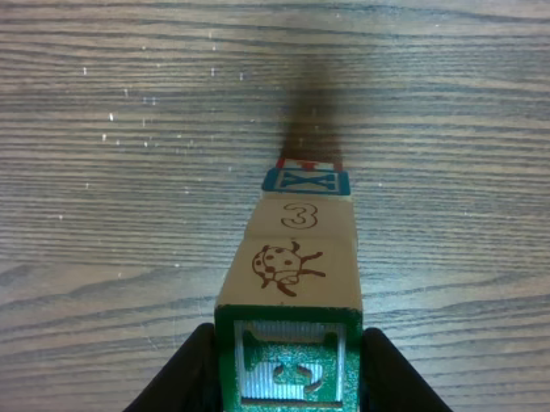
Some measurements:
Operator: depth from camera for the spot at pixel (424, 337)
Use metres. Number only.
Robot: 0.224
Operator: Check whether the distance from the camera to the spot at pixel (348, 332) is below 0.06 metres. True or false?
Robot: False.
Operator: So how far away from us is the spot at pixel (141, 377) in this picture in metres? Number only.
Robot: 0.258
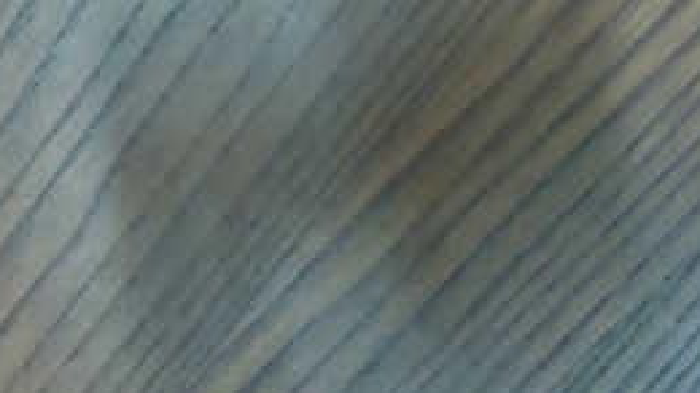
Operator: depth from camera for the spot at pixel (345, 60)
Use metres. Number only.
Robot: 0.211
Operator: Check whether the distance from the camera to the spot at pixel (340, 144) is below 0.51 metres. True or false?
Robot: True.
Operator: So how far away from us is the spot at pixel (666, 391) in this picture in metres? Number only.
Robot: 0.230
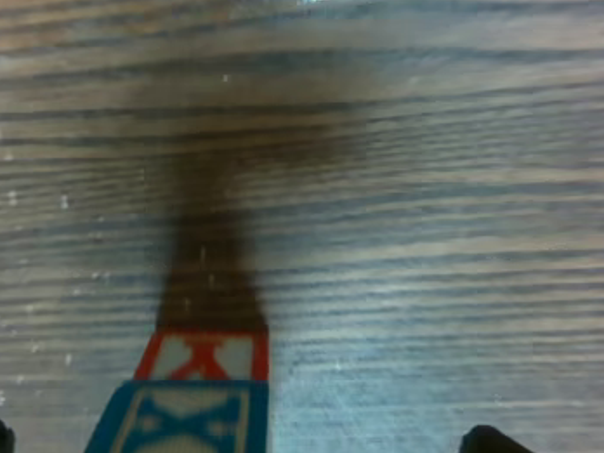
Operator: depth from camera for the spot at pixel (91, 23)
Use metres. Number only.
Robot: 0.121
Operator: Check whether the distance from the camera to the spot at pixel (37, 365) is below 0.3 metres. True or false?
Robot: True.
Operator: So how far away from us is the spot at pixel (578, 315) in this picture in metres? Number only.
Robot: 0.144
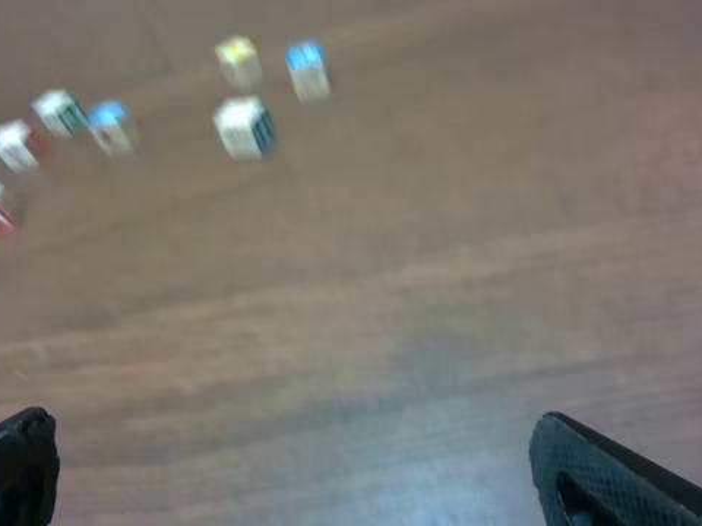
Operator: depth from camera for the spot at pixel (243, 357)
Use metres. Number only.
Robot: 0.239
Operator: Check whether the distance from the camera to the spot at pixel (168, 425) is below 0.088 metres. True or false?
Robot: False.
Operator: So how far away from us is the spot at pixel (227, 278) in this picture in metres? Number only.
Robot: 0.280
